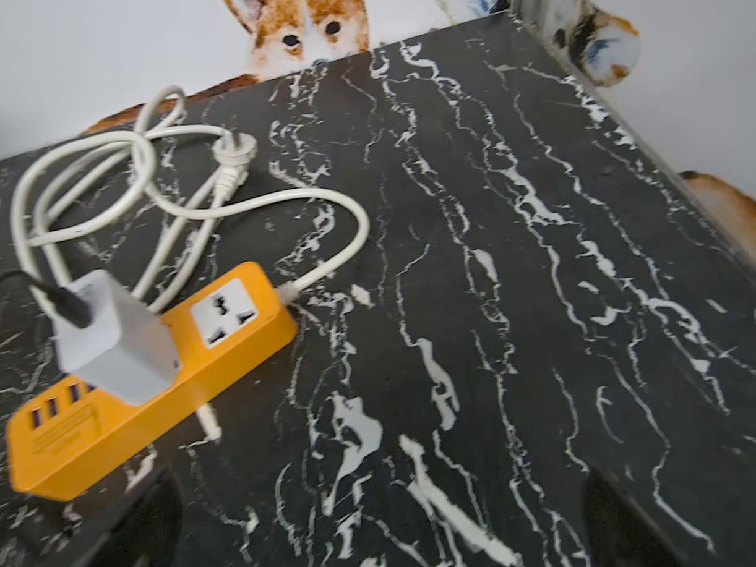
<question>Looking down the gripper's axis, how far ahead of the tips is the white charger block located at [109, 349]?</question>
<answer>Roughly 9.1cm.</answer>
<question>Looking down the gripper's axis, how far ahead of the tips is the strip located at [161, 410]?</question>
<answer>Roughly 10.8cm.</answer>
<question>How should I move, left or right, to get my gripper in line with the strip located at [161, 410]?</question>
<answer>Left, I think.</answer>
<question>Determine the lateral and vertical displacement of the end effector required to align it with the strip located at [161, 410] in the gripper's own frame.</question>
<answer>Move the gripper 12.7cm left and 9.2cm down.</answer>
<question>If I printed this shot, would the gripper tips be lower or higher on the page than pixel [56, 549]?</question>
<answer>The gripper tips are higher in the shot.</answer>
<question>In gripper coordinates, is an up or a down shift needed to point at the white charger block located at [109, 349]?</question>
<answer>The gripper should go down.</answer>
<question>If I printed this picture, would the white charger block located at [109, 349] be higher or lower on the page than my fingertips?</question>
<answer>The white charger block located at [109, 349] is higher in the picture.</answer>
